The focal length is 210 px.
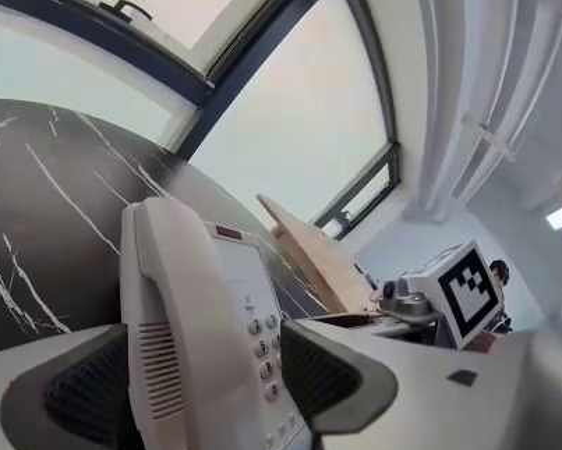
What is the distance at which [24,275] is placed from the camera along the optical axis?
0.070 meters

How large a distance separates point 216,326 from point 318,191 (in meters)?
1.754

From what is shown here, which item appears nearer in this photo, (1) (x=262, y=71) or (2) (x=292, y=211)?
(1) (x=262, y=71)

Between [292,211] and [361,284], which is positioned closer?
[361,284]

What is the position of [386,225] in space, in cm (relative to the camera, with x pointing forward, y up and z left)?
(270.5, -0.2, -133.9)

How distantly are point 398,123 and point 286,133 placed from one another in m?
1.143

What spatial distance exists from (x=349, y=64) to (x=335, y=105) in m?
0.242

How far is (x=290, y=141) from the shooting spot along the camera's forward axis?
3.867ft

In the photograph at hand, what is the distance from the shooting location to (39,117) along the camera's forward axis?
160mm

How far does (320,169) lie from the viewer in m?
1.563

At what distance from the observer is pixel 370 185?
93.65 inches

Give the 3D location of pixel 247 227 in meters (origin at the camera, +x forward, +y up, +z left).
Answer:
(0.469, -0.006, 0.074)

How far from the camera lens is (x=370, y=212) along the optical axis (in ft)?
9.133

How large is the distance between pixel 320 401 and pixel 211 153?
3.249 feet

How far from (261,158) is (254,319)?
106.0cm

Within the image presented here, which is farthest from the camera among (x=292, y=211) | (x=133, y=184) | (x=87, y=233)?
(x=292, y=211)

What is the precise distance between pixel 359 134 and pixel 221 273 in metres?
1.723

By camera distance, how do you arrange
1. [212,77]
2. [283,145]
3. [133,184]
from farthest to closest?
[283,145] → [212,77] → [133,184]

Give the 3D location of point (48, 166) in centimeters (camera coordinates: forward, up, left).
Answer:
(13.6, 6.9, 25.2)

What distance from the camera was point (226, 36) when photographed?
2.001 ft

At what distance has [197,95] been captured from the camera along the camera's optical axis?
64.9cm

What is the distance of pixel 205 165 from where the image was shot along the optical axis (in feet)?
3.053

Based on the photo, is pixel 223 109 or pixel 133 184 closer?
pixel 133 184
